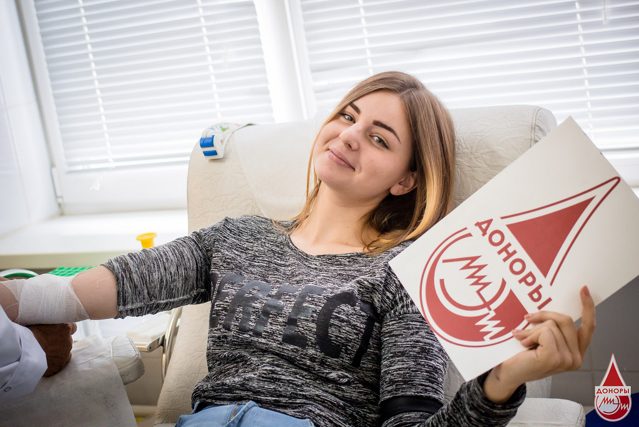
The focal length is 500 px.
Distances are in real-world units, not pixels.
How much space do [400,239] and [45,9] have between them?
6.73 ft

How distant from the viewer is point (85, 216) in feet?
7.67

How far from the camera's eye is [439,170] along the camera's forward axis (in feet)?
3.70

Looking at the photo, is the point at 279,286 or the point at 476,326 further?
the point at 279,286

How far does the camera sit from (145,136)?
89.0 inches

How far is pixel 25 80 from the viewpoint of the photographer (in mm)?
2268

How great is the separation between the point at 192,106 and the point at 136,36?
1.26 feet

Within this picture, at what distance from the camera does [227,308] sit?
104 cm

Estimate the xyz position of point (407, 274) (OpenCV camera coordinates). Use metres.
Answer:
(0.13, 0.09, 0.75)

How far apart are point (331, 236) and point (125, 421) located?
0.65 metres

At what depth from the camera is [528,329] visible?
644 millimetres

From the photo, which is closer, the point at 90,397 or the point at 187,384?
the point at 90,397

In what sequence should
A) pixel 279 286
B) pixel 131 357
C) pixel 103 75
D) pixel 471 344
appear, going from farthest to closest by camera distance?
pixel 103 75 > pixel 131 357 > pixel 279 286 > pixel 471 344

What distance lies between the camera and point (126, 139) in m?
2.29

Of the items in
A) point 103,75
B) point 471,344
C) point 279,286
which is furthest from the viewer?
point 103,75

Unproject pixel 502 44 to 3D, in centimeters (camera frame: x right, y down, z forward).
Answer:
(64, -59, 176)

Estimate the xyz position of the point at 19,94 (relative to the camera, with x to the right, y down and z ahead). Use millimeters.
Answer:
(-1327, -527, 2227)

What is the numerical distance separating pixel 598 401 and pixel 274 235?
0.74 m

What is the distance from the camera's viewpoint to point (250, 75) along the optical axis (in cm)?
207

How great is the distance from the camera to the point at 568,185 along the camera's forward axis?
26.4 inches

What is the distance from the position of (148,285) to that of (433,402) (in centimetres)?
63

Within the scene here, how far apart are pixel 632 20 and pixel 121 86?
198 cm
